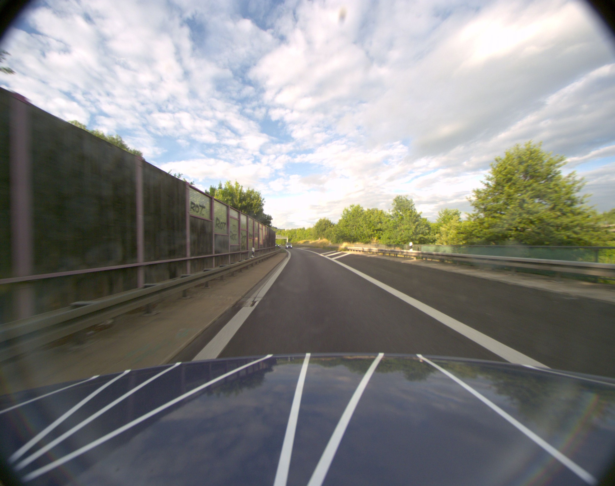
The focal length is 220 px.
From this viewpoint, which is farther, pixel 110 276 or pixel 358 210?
pixel 358 210

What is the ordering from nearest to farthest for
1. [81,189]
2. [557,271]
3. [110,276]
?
1. [81,189]
2. [110,276]
3. [557,271]

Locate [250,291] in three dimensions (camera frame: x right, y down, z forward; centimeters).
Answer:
(-201, 158, 751)

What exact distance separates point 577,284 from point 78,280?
37.2 ft

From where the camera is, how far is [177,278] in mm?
6281

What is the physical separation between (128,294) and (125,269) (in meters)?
0.54

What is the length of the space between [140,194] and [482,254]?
12.6m

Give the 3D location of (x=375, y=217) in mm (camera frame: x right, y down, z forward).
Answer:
(18703, -7949, 60680)

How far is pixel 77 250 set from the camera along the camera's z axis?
354cm

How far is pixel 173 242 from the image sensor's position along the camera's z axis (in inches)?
241

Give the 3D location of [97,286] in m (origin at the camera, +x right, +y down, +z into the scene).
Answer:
(-3.75, 0.72, 3.83)

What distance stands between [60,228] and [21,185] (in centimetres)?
69

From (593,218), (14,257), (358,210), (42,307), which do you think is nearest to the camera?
(14,257)

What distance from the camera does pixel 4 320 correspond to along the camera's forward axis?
8.75ft

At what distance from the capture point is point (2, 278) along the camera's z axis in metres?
2.65

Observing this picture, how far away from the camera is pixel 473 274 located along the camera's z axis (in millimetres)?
7994

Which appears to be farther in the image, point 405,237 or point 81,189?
point 405,237

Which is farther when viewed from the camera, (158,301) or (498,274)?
(498,274)

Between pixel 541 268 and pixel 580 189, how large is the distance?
315 inches

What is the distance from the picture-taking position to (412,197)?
1271 inches

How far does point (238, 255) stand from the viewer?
12.2 metres

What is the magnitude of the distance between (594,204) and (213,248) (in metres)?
17.5

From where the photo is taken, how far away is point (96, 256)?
386 centimetres
